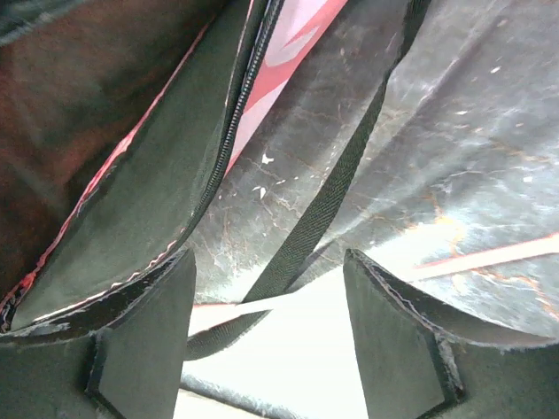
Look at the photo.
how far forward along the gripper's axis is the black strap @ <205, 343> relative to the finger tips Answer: 3.1 cm
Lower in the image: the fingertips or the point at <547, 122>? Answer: the fingertips
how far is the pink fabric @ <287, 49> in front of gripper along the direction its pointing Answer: 13.4 cm
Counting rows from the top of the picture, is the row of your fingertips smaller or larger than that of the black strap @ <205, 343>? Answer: smaller
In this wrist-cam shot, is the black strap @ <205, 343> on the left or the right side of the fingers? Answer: left
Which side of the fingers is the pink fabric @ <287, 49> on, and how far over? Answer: right: 1.0 cm
